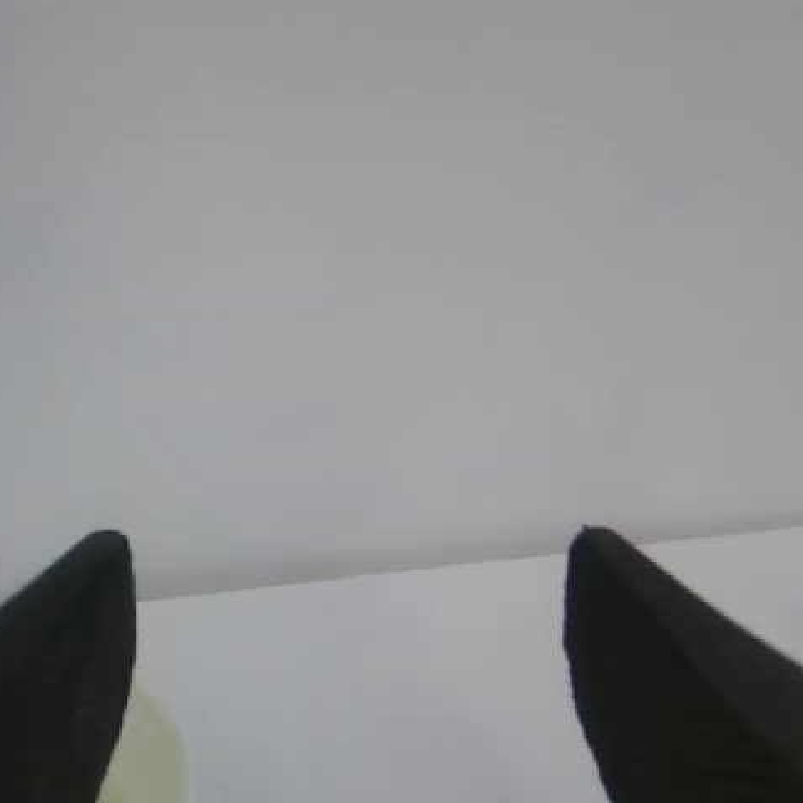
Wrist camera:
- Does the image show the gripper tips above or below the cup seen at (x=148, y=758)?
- The gripper tips appear above the cup seen at (x=148, y=758) in the image.
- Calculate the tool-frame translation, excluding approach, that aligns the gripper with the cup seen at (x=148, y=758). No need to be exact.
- It's 5 cm left and 11 cm down in the gripper's frame.
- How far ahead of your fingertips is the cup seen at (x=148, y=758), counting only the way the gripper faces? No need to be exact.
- Looks like 7 cm.
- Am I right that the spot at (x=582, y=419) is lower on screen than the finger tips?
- No.
